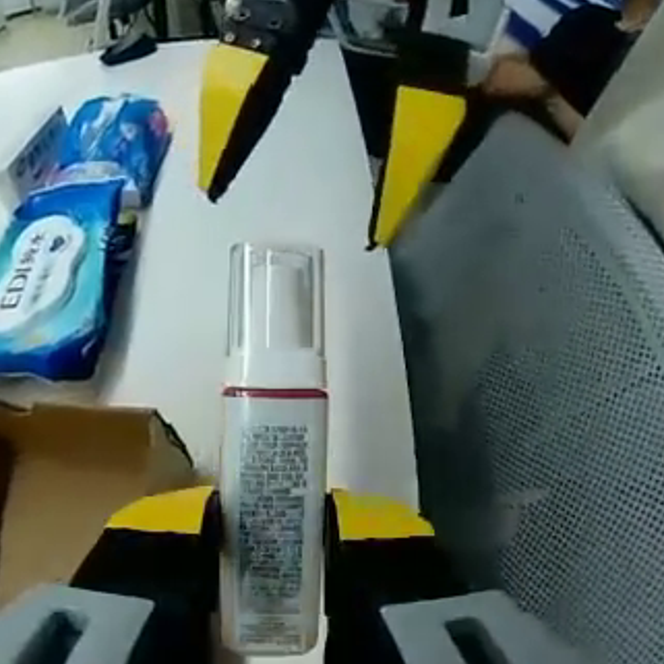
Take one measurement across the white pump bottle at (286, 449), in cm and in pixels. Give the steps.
Actual span ≈ 2.6 cm
Opposite edges: (221, 448), (326, 450)
Span in the image = √((326 - 221)² + (450 - 448)²) = 105 px
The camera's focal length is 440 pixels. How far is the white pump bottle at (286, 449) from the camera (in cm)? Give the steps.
Depth = focal length × actual span / span in the image = 440 × 2.6 / 105 = 10.9 cm
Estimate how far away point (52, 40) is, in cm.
263.0
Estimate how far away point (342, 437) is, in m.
0.259
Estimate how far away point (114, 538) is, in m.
0.077
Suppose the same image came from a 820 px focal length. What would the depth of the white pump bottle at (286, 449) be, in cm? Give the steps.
Depth = focal length × actual span / span in the image = 820 × 2.6 / 105 = 20.3 cm
